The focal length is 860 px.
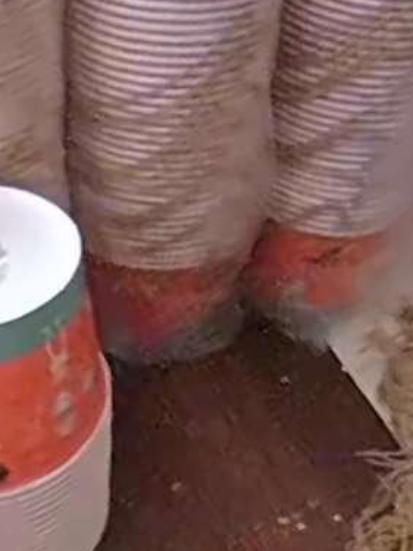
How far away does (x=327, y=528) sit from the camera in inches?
27.95

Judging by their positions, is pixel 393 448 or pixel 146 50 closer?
pixel 146 50

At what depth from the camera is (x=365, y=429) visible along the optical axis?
2.577 feet

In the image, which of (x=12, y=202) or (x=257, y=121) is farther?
(x=257, y=121)

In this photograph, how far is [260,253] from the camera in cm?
79.3

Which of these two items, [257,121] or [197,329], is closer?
[257,121]

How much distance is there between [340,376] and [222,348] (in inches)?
4.87

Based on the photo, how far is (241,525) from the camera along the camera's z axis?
2.352 feet

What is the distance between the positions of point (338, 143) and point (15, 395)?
13.61 inches

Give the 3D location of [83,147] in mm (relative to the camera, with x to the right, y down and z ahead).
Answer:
(-92, -96, 634)

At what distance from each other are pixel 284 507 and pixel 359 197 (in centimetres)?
26.4

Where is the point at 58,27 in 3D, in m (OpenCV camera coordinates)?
(-0.100, -0.167, 0.564)

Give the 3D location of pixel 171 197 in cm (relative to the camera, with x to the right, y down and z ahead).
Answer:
(-2.7, -6.0, 65.5)

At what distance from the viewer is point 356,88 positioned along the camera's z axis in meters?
0.665

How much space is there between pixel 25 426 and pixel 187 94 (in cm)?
25.3

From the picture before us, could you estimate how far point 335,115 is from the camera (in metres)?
0.685

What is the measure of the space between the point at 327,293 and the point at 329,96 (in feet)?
0.738

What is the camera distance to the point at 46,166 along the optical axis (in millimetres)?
605

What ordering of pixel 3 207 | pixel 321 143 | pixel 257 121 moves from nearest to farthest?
pixel 3 207 → pixel 257 121 → pixel 321 143

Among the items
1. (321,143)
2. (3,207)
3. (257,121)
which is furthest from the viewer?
(321,143)

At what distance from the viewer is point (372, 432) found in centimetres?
78.3

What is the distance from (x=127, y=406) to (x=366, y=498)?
0.210 meters

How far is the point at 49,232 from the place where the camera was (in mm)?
532
